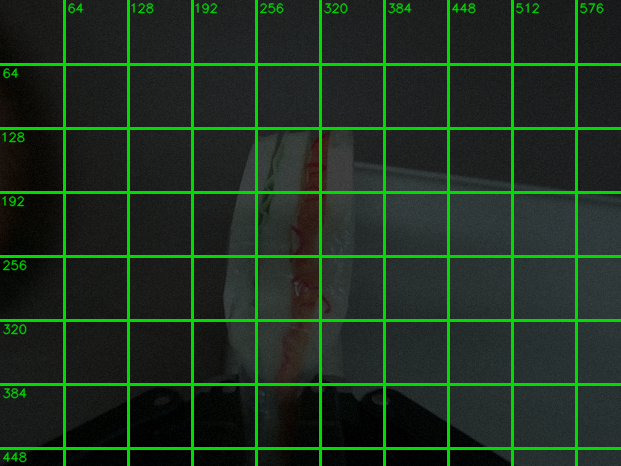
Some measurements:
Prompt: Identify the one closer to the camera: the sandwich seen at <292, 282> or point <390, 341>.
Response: The sandwich seen at <292, 282>.

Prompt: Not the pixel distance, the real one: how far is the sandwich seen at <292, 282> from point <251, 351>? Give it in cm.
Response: 2.7 centimetres.

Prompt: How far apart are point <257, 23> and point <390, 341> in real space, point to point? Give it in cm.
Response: 25.3 centimetres.

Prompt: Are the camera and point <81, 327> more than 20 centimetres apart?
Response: Yes.

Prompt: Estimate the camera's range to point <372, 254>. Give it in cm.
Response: 28.5 centimetres.

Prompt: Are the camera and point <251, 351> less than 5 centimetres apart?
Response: No.

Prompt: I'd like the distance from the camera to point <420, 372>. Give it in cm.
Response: 30.4 centimetres.

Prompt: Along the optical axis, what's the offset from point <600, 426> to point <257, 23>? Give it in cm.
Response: -5.4 centimetres.

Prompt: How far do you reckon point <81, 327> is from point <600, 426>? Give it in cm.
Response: 43.4 centimetres.

